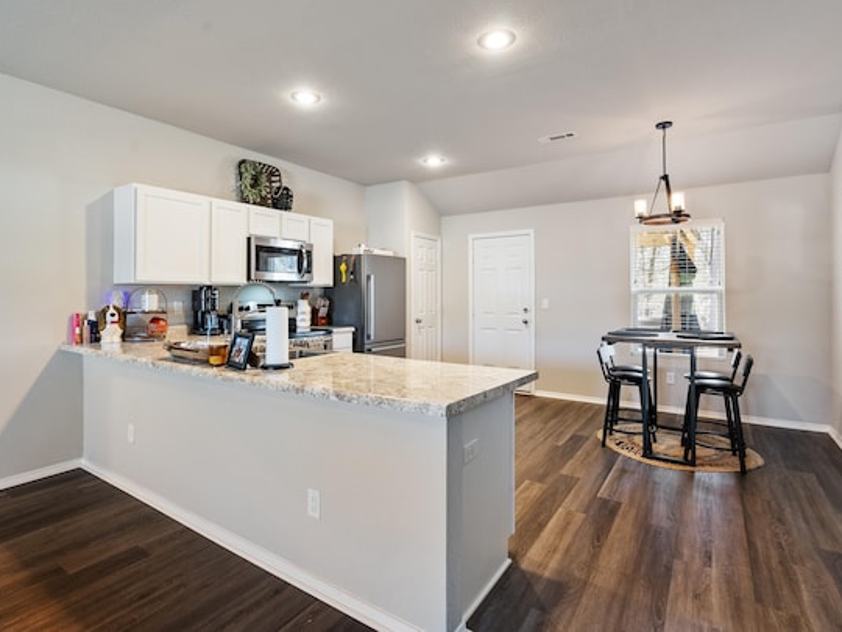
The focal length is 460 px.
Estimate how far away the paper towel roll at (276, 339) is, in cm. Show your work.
Endpoints: (276, 305), (276, 366)
Physical size ≈ 28.7 cm
Apparent size = 366 − 305 = 61 px
Depth = focal length × physical size ÷ apparent size = 460 × 28.7 ÷ 61 = 216.4 cm
